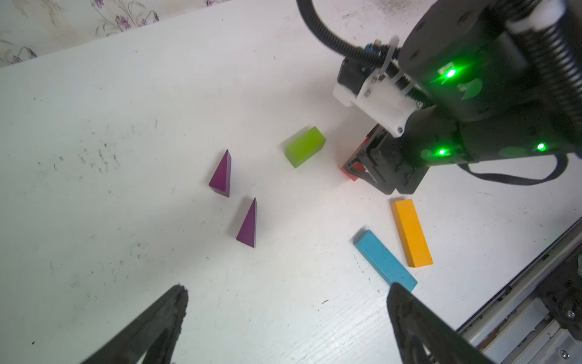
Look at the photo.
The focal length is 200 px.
The width of the green block is 3.5 cm.
The true length of the green block, not its pixel size, is 6.5 cm.
From where the picture was taken, the green block is about 31.8 cm away.
